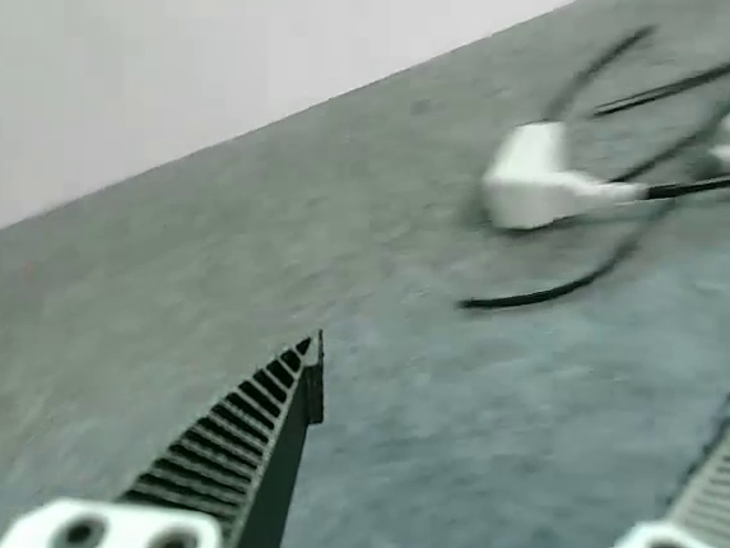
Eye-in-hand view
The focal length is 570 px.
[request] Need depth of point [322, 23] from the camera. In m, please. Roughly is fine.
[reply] About 0.40 m
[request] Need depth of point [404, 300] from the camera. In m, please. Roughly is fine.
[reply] About 0.27 m
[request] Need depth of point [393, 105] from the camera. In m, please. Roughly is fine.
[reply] About 0.39 m
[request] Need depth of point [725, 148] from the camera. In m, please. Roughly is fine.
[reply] About 0.23 m
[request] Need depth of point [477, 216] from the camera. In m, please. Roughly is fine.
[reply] About 0.29 m
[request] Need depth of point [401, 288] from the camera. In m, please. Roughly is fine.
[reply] About 0.27 m
